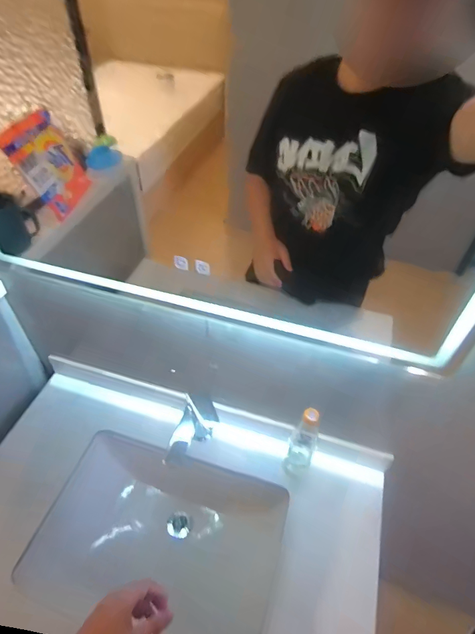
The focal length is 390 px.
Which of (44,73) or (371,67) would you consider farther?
(371,67)

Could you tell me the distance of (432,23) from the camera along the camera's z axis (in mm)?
897

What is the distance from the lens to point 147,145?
2.63 metres

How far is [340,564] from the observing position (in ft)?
2.34

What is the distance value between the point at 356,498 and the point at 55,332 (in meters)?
0.77

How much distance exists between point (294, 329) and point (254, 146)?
55.1cm

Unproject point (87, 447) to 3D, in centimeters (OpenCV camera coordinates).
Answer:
(-31.9, 27.8, 84.6)

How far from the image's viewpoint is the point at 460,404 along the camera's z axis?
0.62 m

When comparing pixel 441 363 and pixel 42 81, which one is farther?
pixel 42 81

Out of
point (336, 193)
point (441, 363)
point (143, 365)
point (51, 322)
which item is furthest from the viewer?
point (143, 365)

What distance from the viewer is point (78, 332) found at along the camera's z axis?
3.270 feet

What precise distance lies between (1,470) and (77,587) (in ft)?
0.92

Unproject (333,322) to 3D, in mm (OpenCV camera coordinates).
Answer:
(281, 15, 1145)

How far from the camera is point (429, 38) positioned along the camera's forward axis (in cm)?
91.5

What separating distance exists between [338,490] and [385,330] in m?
0.47

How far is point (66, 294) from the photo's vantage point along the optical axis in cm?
94.9

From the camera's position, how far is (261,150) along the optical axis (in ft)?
3.22

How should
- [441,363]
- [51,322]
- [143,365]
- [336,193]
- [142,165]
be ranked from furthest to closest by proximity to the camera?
1. [142,165]
2. [143,365]
3. [51,322]
4. [336,193]
5. [441,363]

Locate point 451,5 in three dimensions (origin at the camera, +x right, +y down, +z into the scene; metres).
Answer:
(0.478, -0.696, 0.866)

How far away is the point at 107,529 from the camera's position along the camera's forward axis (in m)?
0.85

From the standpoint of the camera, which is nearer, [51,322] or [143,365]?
[51,322]

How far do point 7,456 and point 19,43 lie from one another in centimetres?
83.0

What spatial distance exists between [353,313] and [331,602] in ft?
2.25
